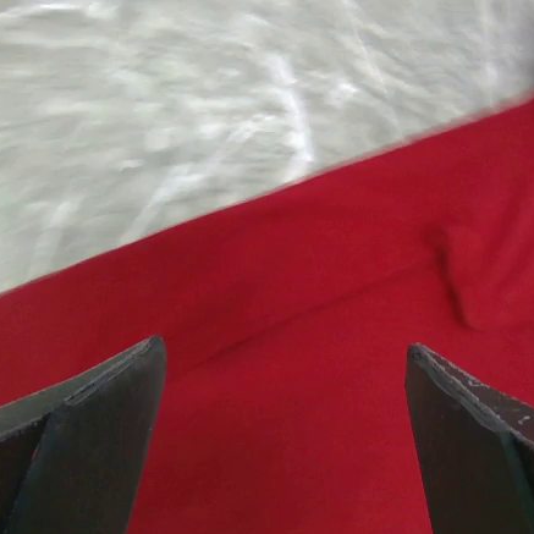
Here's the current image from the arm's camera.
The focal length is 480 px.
The forward offset of the red cloth at <288, 298> from the gripper's fingertips along the gripper's pointing direction is 6 inches.
